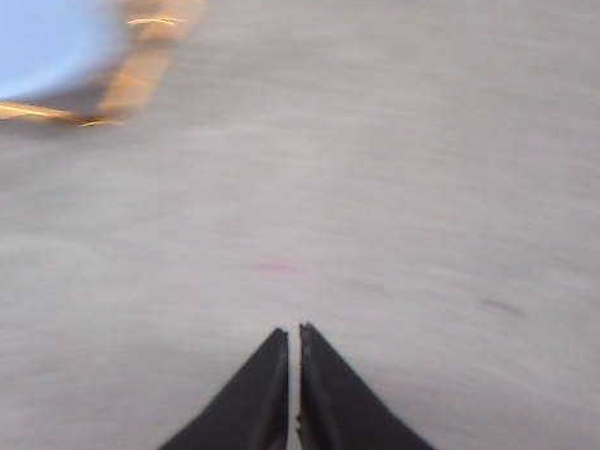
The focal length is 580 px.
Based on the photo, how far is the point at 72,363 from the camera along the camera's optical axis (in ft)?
0.699

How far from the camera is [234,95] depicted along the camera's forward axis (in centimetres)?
31.5

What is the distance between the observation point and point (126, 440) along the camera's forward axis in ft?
0.640

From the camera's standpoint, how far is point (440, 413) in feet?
0.661

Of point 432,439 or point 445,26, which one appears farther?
point 445,26

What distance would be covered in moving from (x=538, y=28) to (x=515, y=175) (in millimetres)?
133

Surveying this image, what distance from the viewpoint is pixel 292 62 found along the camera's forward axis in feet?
1.101

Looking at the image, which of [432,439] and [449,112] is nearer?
[432,439]

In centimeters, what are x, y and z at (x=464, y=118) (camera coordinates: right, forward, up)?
(8.5, 30.2, 5.5)

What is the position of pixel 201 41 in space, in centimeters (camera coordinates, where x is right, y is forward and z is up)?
(-6.0, 34.9, 11.1)

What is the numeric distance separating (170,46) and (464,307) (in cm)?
23.1

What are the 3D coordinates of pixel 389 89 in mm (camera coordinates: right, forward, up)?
(50, 319, 75)

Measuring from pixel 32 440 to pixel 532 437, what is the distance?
16.5 centimetres

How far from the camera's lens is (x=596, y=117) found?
30.2 centimetres

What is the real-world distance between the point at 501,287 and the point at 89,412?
0.530 feet

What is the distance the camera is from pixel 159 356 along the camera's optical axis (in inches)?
8.47

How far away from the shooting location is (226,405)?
0.091 m

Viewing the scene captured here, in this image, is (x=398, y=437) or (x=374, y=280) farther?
(x=374, y=280)

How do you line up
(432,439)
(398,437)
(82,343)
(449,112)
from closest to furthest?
(398,437) → (432,439) → (82,343) → (449,112)

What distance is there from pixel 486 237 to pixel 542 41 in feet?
0.533

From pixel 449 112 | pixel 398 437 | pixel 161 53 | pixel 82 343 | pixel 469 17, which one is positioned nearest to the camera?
pixel 398 437

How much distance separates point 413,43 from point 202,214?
6.91 inches

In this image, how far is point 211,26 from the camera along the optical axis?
0.359 meters
